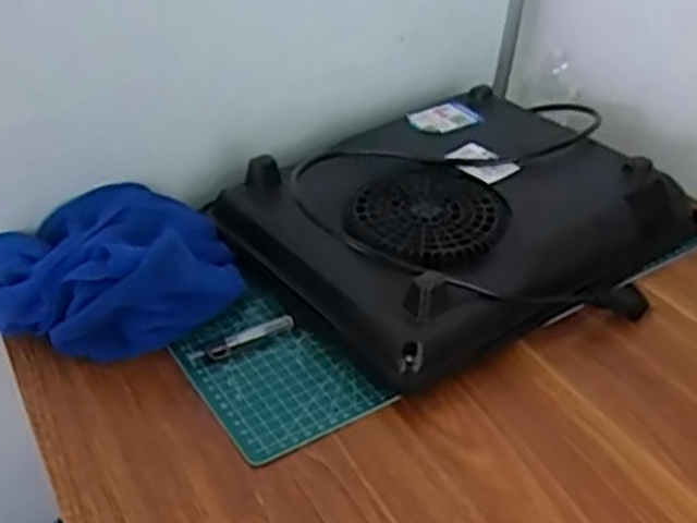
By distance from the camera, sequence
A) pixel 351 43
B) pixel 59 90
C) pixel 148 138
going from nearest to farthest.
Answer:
pixel 59 90 → pixel 148 138 → pixel 351 43

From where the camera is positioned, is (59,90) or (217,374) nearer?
(59,90)

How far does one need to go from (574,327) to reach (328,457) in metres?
0.226

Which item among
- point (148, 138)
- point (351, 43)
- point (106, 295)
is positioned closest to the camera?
point (106, 295)

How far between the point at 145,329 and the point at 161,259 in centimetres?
5.8

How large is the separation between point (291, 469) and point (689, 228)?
0.409 metres

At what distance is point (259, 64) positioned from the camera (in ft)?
2.411

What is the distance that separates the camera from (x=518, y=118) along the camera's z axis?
869 millimetres

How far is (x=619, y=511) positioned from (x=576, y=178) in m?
0.302

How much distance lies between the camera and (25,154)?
0.630 meters

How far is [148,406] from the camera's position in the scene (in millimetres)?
573

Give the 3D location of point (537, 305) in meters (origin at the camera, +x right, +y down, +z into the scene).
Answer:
(0.142, 0.033, 0.628)

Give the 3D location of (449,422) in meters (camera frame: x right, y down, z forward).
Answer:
(0.068, 0.109, 0.564)

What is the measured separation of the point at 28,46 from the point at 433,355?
1.070ft

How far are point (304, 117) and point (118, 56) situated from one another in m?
0.347

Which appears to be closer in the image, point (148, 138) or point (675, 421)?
point (675, 421)

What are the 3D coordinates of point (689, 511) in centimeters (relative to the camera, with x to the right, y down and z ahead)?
(20.4, 15.0, 50.6)

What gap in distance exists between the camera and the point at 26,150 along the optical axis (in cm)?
62.7

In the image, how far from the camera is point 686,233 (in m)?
0.715

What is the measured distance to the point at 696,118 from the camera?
0.793 m

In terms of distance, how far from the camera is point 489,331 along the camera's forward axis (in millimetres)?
606

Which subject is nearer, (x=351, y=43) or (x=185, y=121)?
(x=185, y=121)

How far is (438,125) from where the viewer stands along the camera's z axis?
0.773 meters
